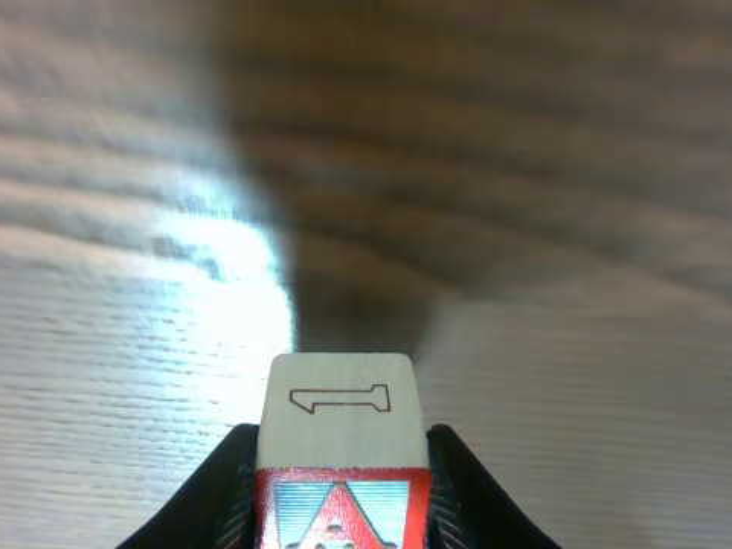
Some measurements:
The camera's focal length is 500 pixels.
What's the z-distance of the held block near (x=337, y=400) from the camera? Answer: about 3.6 inches
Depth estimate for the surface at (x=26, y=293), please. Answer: about 4.5 inches
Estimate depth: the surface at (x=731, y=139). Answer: about 4.2 inches
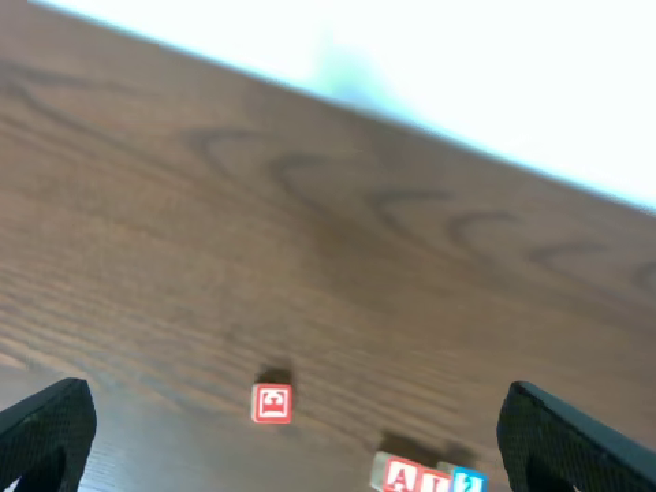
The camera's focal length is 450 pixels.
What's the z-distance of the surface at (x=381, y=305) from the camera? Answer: about 18.1 inches
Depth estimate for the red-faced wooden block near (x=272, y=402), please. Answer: about 14.8 inches
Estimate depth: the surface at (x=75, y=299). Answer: about 15.0 inches
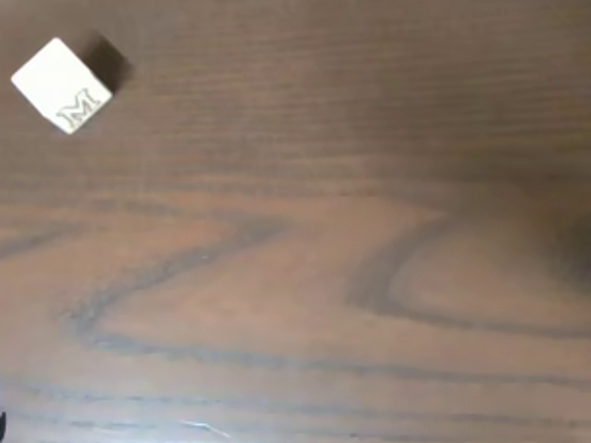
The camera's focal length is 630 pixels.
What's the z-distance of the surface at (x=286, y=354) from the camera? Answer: about 11.5 inches
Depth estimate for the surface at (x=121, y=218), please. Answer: about 12.4 inches
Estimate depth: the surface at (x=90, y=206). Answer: about 12.5 inches
